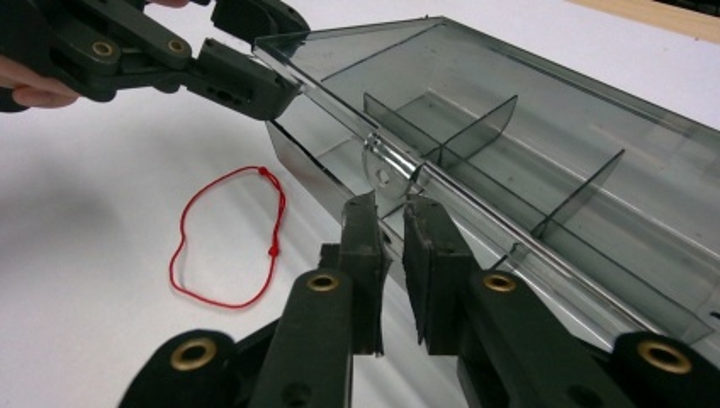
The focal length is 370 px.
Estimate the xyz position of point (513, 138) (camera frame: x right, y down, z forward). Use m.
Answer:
(0.091, -0.039, 0.215)

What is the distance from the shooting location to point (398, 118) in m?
0.195

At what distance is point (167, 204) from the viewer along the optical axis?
0.203 metres

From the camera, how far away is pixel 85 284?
17.5 centimetres

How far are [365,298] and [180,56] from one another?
10.4 cm

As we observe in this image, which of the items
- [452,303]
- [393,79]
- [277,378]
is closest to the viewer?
[277,378]

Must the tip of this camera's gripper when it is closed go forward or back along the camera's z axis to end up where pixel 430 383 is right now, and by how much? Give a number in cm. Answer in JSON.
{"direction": "forward", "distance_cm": 2.6}

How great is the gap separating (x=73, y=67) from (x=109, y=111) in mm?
180

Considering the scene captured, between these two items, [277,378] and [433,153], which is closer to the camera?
[277,378]

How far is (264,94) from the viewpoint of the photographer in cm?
14.6

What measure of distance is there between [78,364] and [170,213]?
79mm

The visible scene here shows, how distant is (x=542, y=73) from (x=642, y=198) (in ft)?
0.251

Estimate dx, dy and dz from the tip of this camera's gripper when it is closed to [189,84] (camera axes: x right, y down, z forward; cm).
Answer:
(-7.2, -5.3, 2.4)

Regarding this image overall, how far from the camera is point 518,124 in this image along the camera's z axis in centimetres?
21.1

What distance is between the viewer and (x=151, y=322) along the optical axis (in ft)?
0.527

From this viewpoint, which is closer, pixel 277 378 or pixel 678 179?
pixel 277 378

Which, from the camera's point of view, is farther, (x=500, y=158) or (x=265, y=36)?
(x=500, y=158)

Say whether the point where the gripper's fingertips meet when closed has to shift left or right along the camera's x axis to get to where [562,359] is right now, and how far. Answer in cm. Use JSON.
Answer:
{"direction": "right", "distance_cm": 2.0}

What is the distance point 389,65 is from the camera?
20.8 centimetres

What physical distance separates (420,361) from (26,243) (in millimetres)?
209

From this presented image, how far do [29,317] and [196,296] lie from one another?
0.077 m

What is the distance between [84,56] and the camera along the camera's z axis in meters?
0.104

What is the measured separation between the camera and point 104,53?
4.31 inches

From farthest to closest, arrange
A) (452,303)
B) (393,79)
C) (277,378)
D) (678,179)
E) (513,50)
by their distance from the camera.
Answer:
(393,79) → (513,50) → (678,179) → (452,303) → (277,378)

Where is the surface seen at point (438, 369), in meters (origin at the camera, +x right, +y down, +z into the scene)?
(0.031, 0.063, 0.141)

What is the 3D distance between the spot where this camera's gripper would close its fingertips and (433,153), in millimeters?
82

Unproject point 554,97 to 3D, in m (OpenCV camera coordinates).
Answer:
(0.099, -0.054, 0.186)
